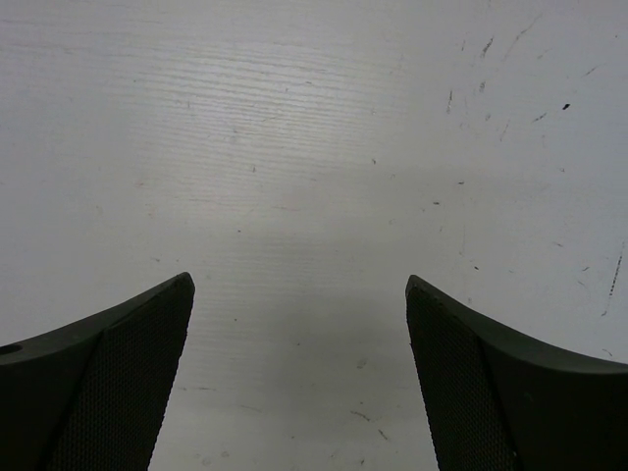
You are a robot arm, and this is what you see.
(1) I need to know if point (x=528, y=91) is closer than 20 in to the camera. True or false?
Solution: True.
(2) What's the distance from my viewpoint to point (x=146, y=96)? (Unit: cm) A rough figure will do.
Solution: 25
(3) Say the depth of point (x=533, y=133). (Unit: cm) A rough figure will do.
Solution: 26
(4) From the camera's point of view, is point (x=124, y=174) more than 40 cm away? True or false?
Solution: False.
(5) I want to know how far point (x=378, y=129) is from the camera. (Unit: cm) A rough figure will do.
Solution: 26
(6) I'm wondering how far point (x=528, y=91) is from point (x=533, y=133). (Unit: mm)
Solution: 29
